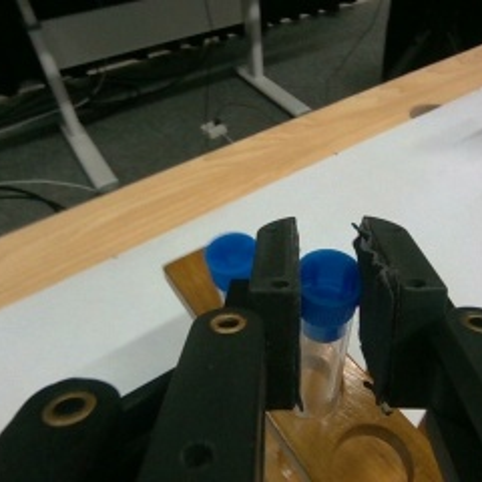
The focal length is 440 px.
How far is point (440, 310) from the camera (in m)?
0.075
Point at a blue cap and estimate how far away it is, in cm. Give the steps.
Position in the image: (326, 266)
Opposite edges: (329, 249), (332, 339)
Apparent size = sqrt((332 - 329)**2 + (339 - 249)**2) = 90 px
True size ~ 2.0 cm
Distance from the camera = focal length * true size / apparent size = 440 * 2.0 / 90 = 9.8 cm
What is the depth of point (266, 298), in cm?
7.6
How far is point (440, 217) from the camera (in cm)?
32.2
